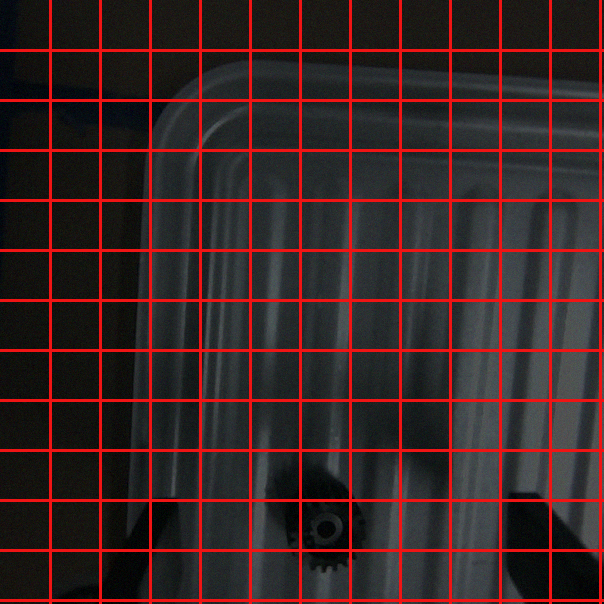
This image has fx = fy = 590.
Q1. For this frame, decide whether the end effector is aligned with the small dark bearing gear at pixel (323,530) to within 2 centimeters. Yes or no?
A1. yes

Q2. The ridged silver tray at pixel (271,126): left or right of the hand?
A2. left

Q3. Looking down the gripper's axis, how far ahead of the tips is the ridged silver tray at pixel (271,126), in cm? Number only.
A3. 1.1

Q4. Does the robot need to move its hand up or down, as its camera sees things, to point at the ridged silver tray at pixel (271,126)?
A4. up

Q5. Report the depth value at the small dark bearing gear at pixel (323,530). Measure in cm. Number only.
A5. 16.1

